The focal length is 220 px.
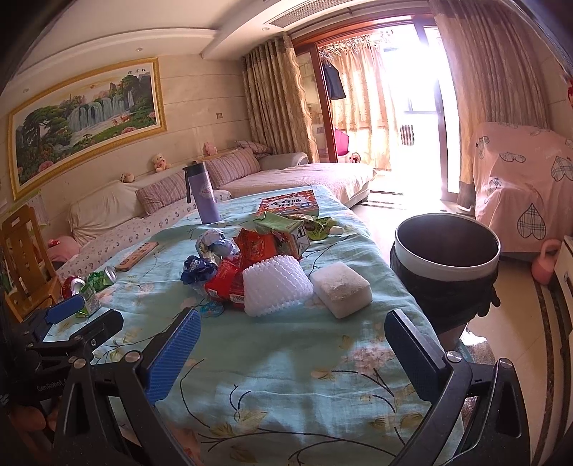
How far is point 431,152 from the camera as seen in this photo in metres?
2.68

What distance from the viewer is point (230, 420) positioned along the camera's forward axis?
14.5 cm

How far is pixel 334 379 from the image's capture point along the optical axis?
0.579 feet

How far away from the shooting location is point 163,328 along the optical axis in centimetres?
26.8

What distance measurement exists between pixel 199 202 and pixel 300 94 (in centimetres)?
230.9

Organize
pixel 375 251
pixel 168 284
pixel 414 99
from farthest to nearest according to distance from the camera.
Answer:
1. pixel 414 99
2. pixel 168 284
3. pixel 375 251

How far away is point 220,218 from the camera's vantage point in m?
0.66

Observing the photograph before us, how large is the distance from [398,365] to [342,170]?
1.88 metres

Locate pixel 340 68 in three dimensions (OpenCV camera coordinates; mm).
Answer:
(840, -3049, 2812)

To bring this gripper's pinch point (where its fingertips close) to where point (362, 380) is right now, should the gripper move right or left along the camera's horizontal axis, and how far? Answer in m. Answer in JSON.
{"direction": "right", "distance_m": 0.064}

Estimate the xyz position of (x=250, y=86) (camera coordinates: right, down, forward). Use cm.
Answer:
(-56.8, -224.1, 248.0)

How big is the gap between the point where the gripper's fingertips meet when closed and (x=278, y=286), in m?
0.12

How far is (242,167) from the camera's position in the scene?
239.1 centimetres

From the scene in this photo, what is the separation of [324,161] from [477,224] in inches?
101.75

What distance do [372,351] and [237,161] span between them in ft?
8.31

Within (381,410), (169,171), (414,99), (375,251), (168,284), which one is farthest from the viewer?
(414,99)

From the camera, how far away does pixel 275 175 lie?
2.06 meters

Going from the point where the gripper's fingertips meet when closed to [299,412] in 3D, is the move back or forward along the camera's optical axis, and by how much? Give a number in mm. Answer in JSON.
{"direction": "forward", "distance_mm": 20}

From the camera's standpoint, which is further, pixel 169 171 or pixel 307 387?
pixel 169 171

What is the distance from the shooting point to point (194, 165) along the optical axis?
56.8 cm

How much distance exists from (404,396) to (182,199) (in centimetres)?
220.2

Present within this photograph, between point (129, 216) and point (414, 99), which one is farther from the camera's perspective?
point (414, 99)

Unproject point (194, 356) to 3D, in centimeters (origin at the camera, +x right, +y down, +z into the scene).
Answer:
(-11.4, 13.0, 22.0)

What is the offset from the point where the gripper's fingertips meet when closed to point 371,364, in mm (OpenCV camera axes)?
(74, 75, 47)

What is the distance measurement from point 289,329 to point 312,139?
2.62 meters

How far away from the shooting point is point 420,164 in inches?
111.69

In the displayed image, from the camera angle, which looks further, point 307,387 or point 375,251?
point 375,251
